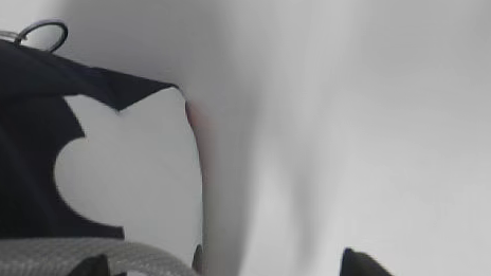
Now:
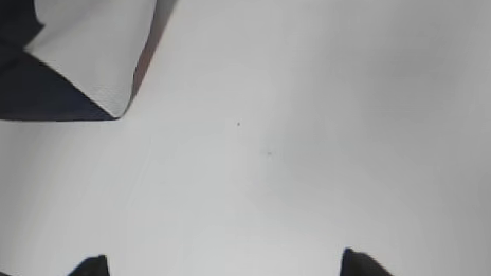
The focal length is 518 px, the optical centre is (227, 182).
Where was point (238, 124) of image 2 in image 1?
out of view
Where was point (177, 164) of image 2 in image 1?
out of view
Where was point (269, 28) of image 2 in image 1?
out of view
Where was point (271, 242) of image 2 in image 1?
out of view
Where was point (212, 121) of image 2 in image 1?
out of view
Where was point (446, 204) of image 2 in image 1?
out of view
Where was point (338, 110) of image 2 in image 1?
out of view
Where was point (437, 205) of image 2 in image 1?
out of view
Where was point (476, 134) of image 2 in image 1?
out of view
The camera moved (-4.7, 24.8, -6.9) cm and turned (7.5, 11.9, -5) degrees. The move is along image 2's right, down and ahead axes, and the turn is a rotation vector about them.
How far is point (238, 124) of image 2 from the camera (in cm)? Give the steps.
Same point in image 1: out of view, so can't triangulate
Depth ≈ 35.4 cm
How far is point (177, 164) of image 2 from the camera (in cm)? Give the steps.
Same point in image 1: out of view, so can't triangulate
Depth ≈ 36.1 cm
